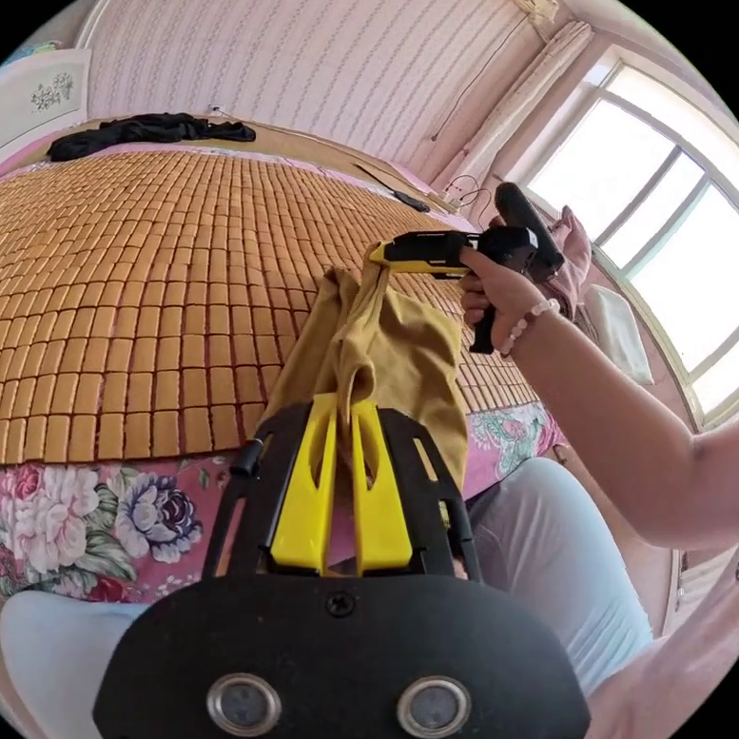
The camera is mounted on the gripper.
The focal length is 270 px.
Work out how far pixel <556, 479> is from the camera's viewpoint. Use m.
0.370m, roughly.
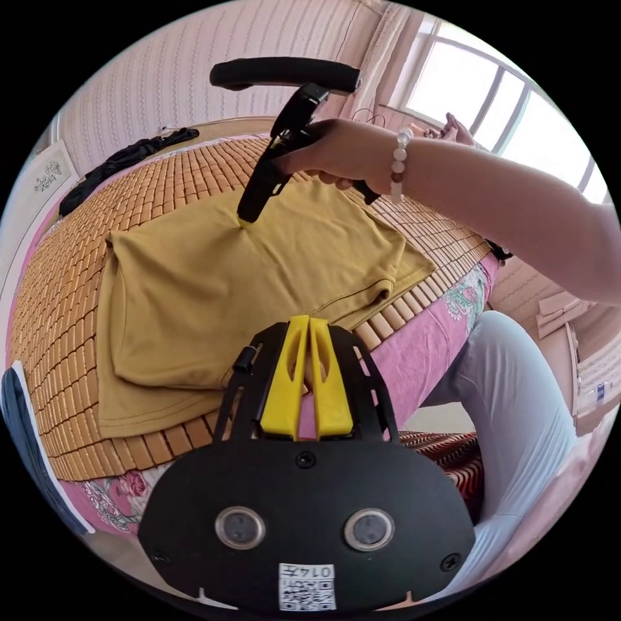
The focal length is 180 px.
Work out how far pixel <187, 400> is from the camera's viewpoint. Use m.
0.146m, roughly.
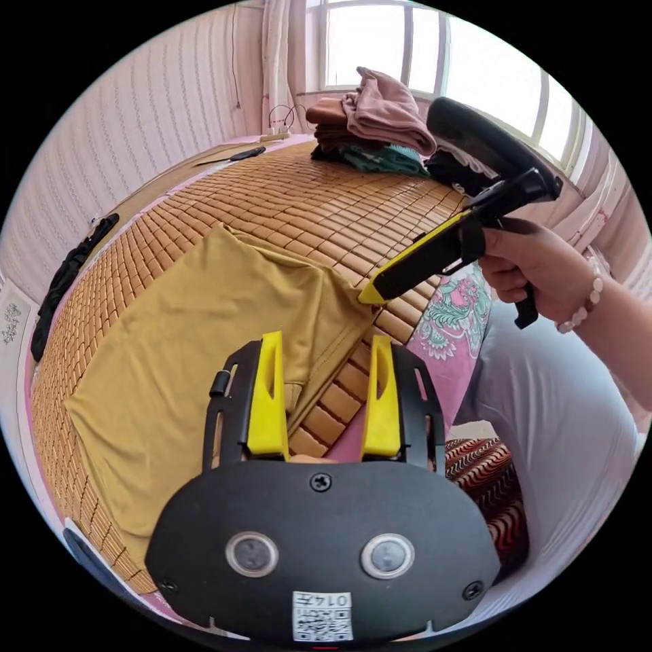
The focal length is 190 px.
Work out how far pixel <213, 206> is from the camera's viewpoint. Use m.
0.375m, roughly.
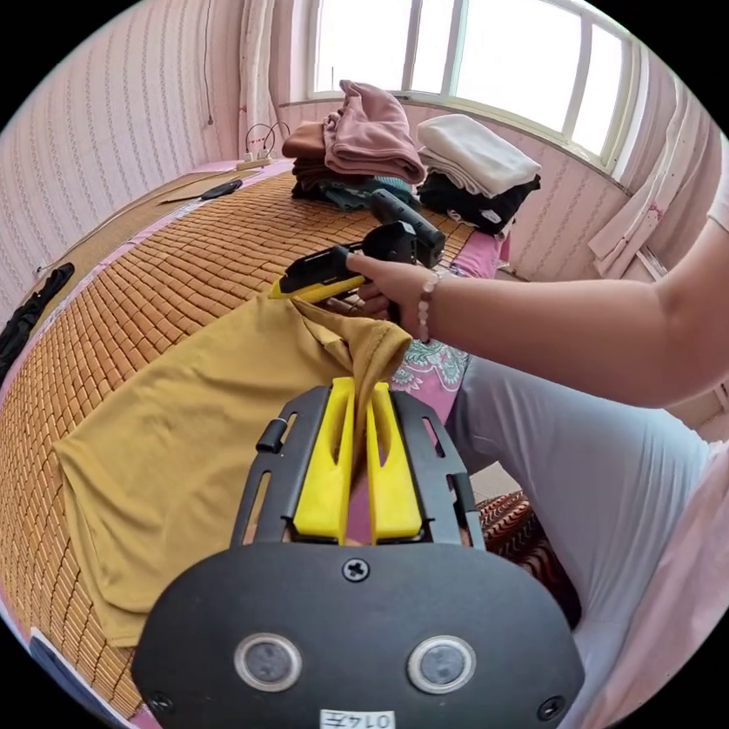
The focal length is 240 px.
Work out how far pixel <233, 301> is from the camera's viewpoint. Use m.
0.383m, roughly.
